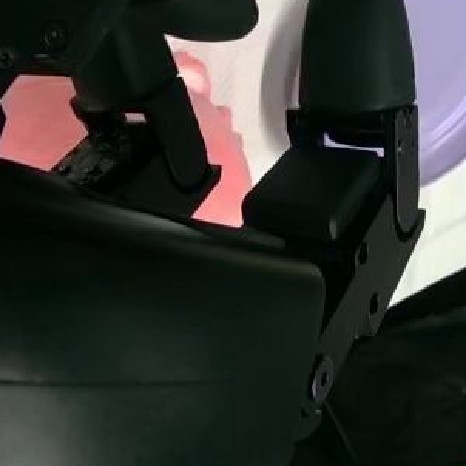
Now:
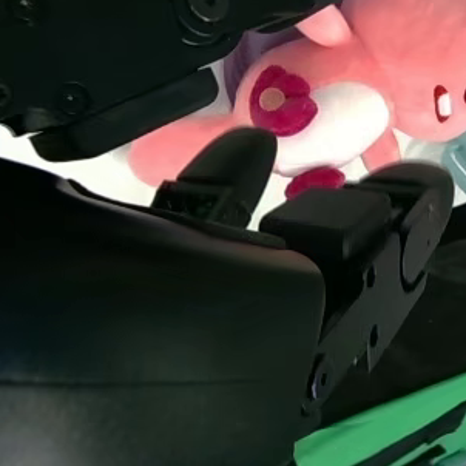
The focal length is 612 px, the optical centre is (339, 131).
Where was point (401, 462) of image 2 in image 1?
out of view
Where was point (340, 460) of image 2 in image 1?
out of view
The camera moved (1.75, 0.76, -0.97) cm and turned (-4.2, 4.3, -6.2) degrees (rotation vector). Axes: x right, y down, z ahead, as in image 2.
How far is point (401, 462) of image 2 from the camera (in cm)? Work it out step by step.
In image 1: out of view, so can't triangulate
Depth by eye ~ 116.5 cm
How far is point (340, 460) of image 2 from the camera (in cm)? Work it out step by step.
In image 1: out of view, so can't triangulate
Depth by eye ~ 94.6 cm
